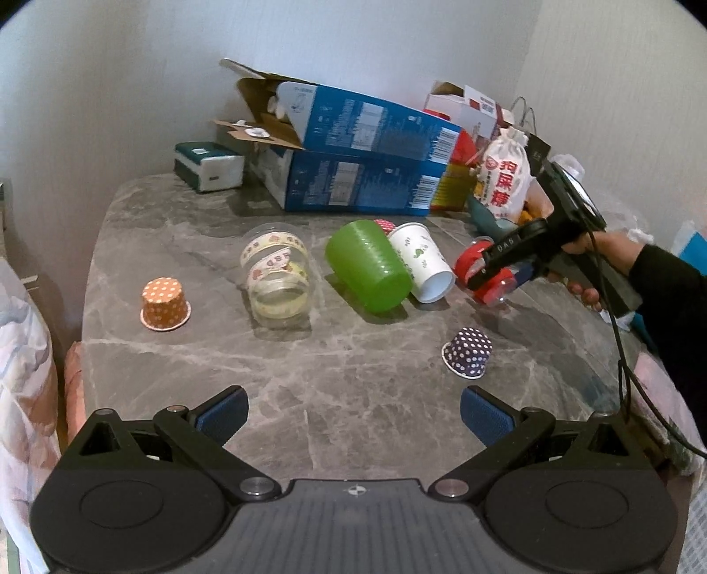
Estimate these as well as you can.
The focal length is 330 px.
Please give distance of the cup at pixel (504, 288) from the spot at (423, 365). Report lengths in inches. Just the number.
7.1

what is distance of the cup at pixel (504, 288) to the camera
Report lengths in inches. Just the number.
15.4

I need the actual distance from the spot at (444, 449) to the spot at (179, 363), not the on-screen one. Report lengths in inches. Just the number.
8.5

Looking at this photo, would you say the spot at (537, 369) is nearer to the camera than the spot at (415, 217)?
yes

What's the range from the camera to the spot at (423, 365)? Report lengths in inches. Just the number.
11.7

